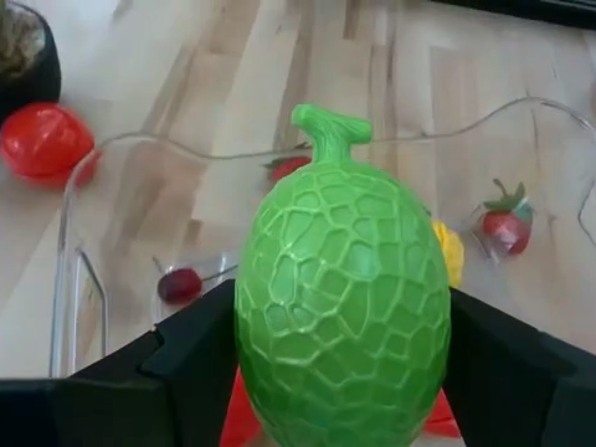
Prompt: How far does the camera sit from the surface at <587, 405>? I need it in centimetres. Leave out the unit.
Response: 5.3

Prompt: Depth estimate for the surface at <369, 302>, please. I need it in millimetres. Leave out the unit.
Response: 73

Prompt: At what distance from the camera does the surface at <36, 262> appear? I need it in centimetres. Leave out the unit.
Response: 24.9

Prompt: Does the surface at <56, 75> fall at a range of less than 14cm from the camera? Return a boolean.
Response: False

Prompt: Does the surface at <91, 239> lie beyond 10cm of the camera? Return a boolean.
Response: True

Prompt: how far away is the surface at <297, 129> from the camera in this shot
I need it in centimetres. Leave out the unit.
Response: 32.9

